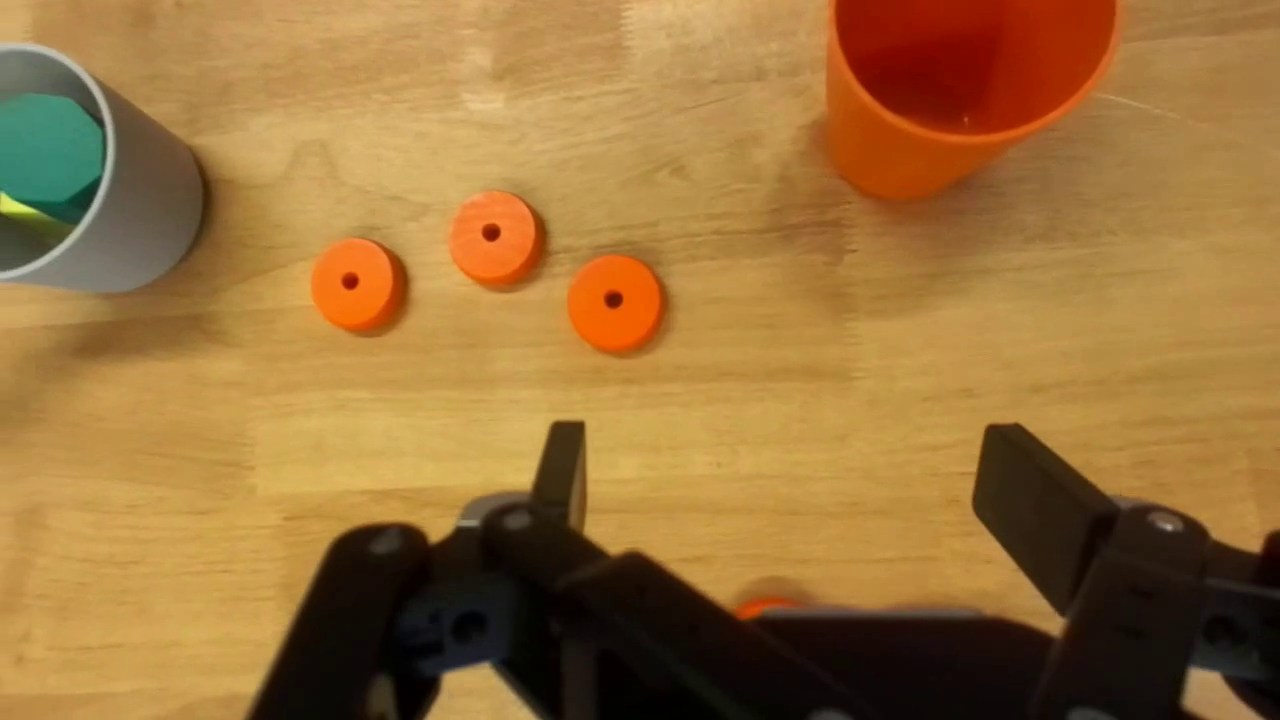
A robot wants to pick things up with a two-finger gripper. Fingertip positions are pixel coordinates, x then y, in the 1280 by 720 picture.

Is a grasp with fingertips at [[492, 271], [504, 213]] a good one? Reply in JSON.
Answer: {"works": false, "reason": "too_narrow"}

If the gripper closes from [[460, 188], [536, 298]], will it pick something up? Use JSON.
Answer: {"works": true}

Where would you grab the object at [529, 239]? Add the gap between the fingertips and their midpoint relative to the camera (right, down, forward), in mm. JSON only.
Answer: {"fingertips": [[453, 297], [548, 184]], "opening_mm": 59, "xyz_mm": [-57, -49, 294]}

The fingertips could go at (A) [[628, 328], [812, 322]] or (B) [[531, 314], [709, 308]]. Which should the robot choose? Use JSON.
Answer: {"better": "B", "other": "finger_hits_object"}

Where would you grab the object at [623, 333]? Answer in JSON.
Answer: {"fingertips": [[562, 355], [676, 257]]}

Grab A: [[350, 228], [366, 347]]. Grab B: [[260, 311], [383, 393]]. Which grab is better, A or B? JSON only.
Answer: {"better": "A", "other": "misses"}

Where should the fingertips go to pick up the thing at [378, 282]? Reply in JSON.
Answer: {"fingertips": [[334, 353], [391, 219]]}

